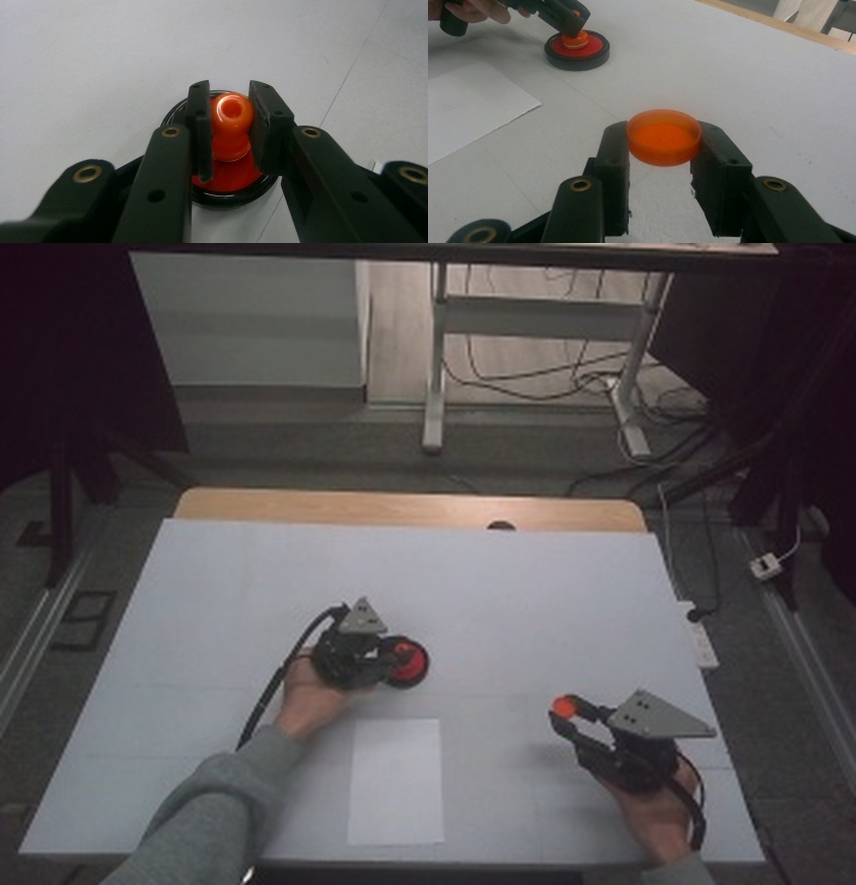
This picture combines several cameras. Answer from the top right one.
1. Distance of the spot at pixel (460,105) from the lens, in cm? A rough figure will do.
22 centimeters.
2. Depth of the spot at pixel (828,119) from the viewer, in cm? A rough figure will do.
24 centimeters.
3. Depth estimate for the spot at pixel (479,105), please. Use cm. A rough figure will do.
22 centimeters.
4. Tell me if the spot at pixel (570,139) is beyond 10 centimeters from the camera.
Yes.
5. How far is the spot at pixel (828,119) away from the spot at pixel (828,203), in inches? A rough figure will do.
4 inches.
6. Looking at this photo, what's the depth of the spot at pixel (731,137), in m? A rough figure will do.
0.21 meters.
